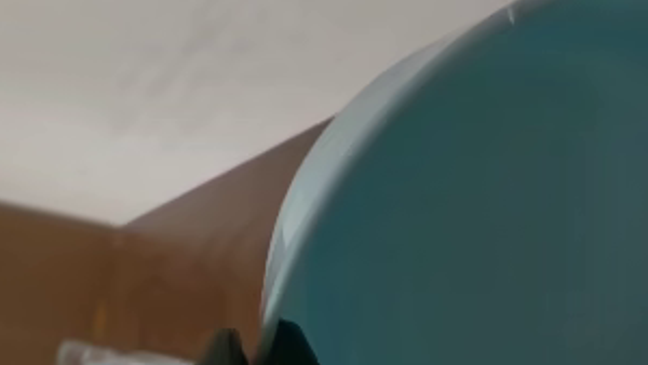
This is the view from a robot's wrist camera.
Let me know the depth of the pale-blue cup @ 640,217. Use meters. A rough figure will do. It's 0.15 meters away.
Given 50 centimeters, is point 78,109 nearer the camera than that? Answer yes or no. no
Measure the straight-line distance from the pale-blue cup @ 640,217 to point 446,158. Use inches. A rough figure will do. That's roughly 2 inches.
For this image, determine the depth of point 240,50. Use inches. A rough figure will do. I'd estimate 19 inches.
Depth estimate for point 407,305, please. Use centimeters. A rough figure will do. The depth is 14 centimeters.
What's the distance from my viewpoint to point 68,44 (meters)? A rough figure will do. Approximately 0.50 meters.
